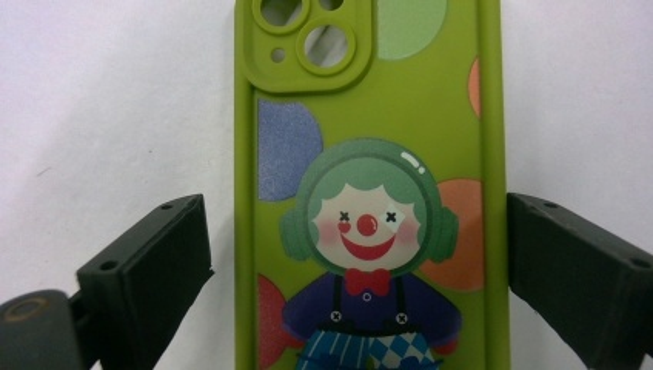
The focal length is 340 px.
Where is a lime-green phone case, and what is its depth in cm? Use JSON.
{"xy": [373, 269], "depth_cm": 9.4}
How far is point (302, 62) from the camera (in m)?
0.099
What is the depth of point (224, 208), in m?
0.113
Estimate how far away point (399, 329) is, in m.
0.090
